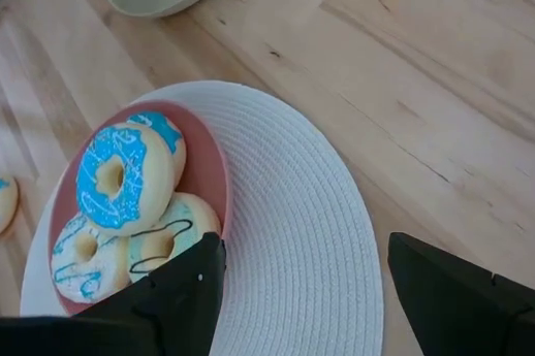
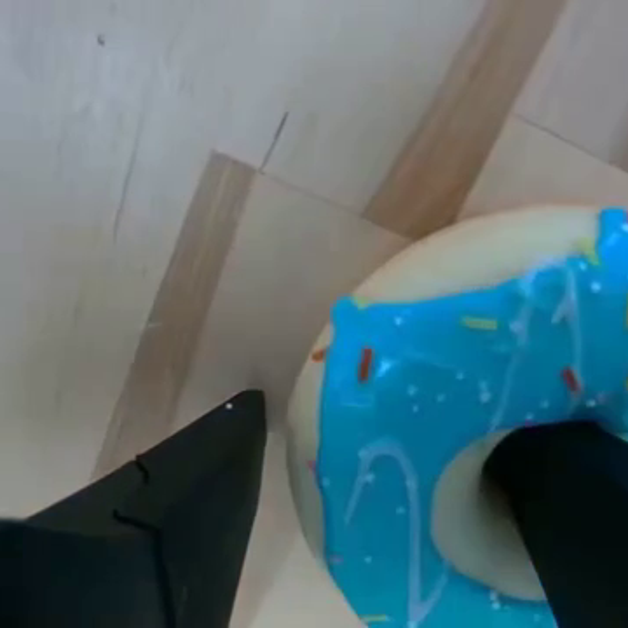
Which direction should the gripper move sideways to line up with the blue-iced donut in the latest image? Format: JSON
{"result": "right"}
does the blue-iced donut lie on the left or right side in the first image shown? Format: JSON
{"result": "left"}
